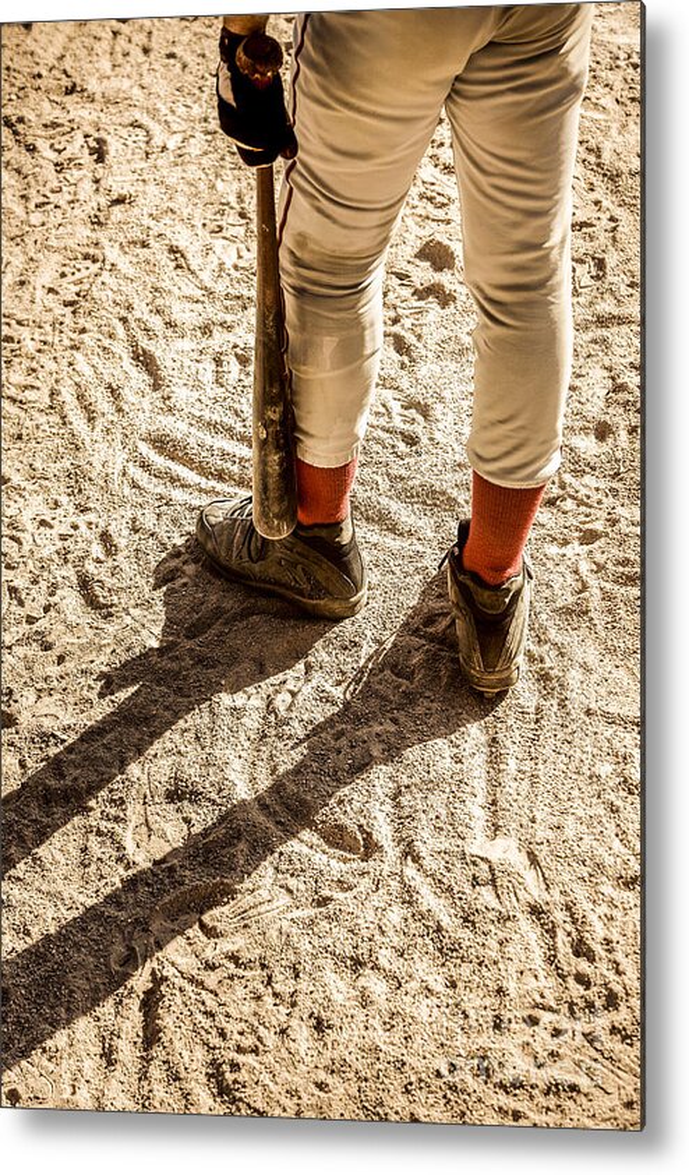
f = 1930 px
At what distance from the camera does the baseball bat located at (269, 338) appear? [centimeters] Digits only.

279

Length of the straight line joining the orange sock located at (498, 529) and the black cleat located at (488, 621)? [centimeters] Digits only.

19

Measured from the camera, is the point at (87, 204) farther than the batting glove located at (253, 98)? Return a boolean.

True

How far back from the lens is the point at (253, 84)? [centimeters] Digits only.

254

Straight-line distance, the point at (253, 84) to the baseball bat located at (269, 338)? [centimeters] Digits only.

39

